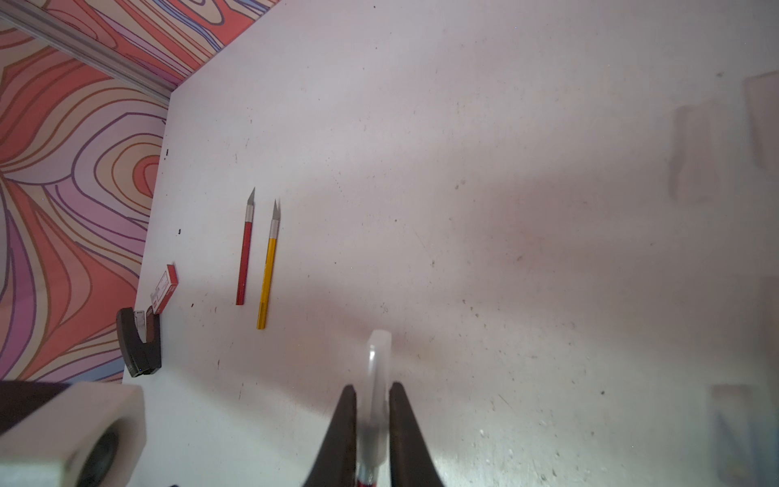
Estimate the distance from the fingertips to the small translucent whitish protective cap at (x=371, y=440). 2.8 cm, roughly.
